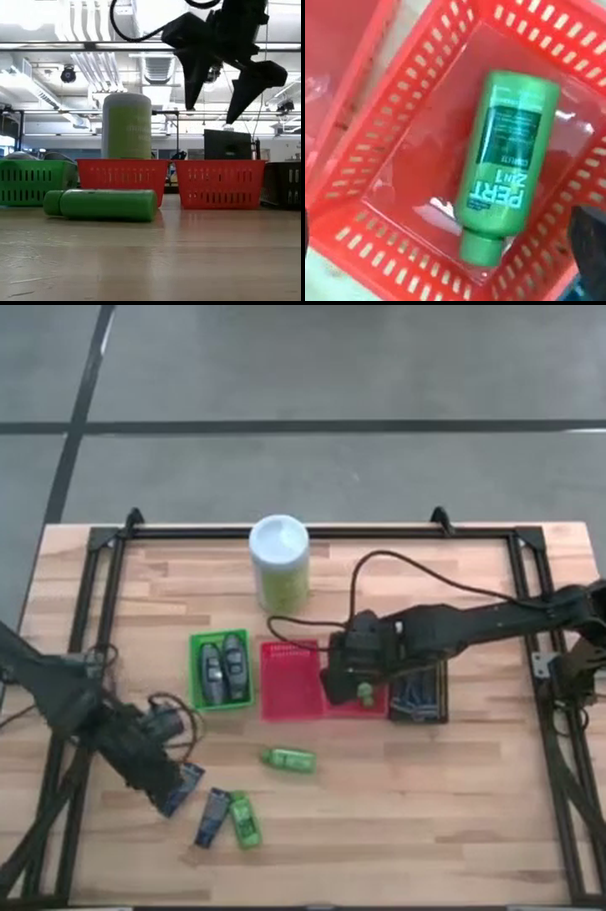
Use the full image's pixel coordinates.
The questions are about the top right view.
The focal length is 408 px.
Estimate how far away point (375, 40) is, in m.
0.177
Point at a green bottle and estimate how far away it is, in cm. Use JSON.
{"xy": [503, 168], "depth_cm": 19.7}
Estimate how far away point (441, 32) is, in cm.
19.0
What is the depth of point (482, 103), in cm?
20.3
